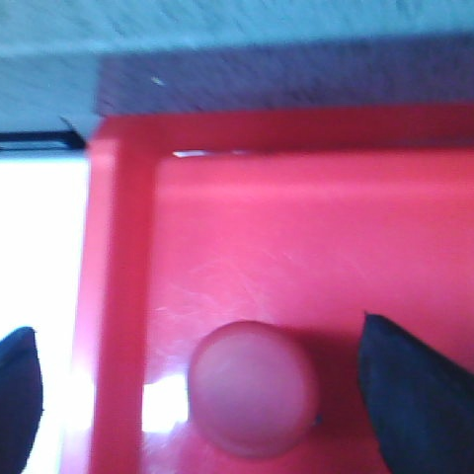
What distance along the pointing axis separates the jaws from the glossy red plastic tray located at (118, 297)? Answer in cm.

9 centimetres more.

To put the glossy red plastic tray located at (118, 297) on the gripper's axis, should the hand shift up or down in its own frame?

Move down.

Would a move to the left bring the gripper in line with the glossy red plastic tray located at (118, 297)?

yep

